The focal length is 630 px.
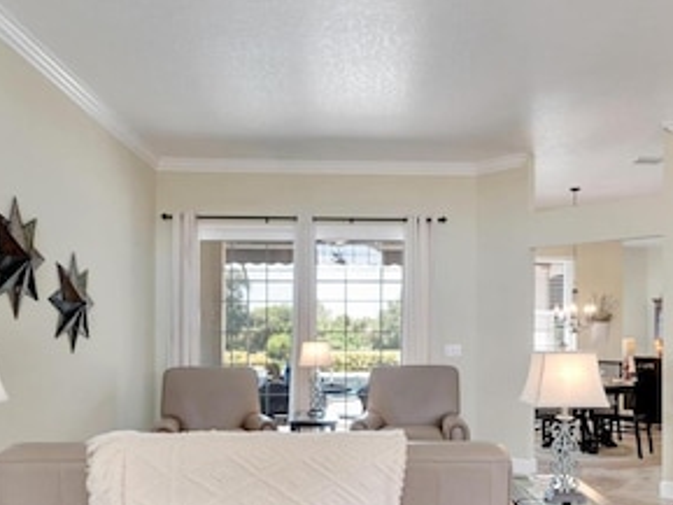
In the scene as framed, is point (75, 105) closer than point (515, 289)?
Yes

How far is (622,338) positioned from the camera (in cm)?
966

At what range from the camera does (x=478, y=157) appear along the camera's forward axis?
600 centimetres

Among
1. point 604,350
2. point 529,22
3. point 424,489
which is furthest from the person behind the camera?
point 604,350

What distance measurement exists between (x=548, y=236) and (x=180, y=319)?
3.55 metres

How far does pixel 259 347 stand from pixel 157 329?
98cm

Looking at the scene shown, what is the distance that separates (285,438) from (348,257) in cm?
408

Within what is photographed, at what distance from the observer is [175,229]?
6292 millimetres

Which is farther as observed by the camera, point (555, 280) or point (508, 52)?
point (555, 280)

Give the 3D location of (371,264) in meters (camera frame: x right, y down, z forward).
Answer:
(0.37, 0.15, 6.21)

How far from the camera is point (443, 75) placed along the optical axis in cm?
418

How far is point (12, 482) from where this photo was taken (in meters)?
2.19

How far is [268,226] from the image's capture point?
628cm

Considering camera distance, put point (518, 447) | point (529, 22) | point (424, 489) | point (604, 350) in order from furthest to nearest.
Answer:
point (604, 350)
point (518, 447)
point (529, 22)
point (424, 489)

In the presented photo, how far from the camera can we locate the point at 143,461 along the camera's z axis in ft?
7.05

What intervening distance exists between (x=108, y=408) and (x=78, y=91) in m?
2.31

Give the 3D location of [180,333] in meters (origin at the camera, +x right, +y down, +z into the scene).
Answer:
(-1.46, 0.81, 6.13)

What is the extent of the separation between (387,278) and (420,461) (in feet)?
13.5

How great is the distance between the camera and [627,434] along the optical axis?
8156 millimetres

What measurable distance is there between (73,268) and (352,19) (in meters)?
2.45

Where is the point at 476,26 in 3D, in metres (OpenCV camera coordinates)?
(0.77, -1.19, 3.52)

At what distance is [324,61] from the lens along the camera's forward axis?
404 cm

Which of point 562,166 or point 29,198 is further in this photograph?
point 562,166
